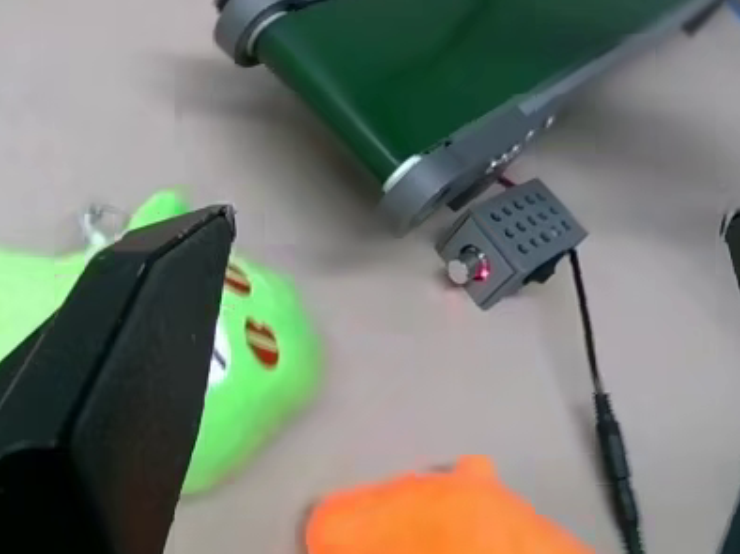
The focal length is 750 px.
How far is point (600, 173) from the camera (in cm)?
45.6
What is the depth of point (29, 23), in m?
0.315
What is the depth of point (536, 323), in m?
0.349
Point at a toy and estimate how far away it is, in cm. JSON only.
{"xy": [449, 545], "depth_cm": 21.9}
